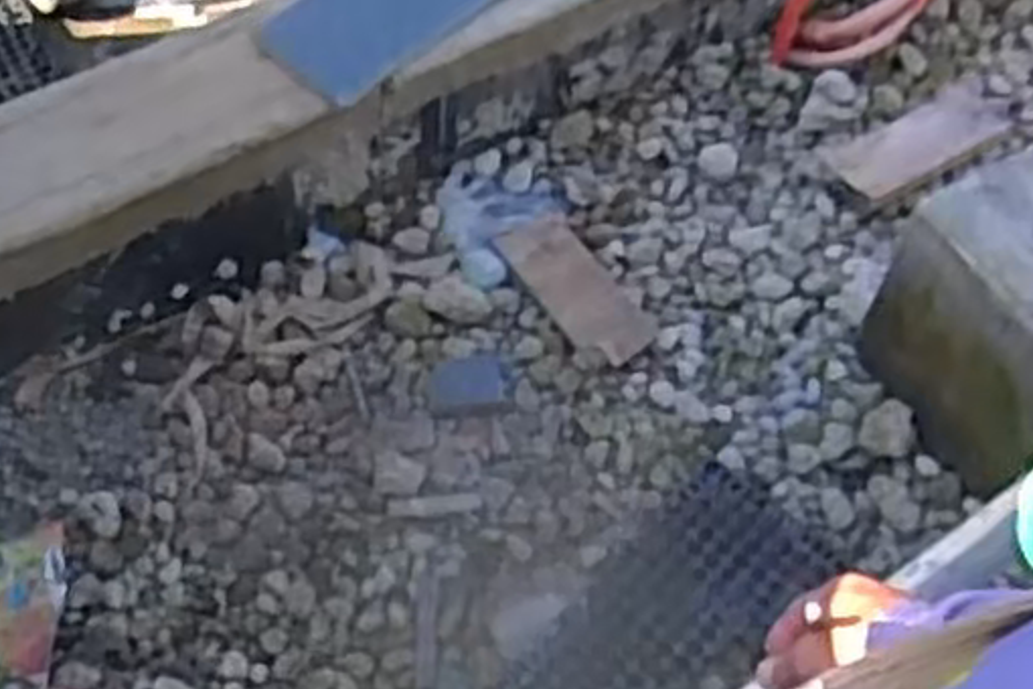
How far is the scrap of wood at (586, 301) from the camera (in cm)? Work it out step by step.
Edges: (517, 221), (635, 362)
Real size ≈ 22.5 cm
Size in the image = sqrt((635 - 517)^2 + (362 - 221)^2) = 184 px
Focal length ≈ 1400 px
Distance = focal length * real size / size in the image = 1400 * 22.5 / 184 = 171.2 cm
